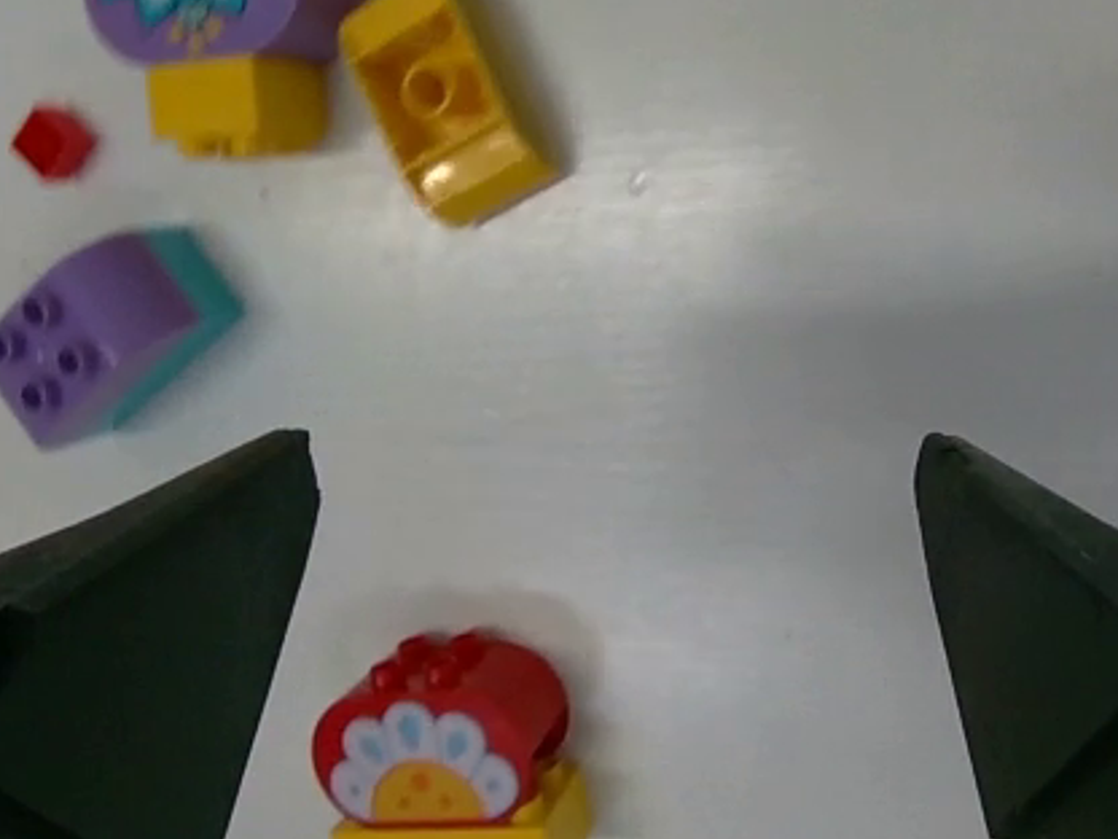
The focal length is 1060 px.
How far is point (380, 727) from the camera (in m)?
0.272
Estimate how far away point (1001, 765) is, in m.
0.115
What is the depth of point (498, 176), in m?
0.259
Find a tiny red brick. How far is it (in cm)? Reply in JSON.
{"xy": [52, 138], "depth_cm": 29.8}
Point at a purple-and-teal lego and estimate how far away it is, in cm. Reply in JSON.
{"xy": [130, 307], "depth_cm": 27.2}
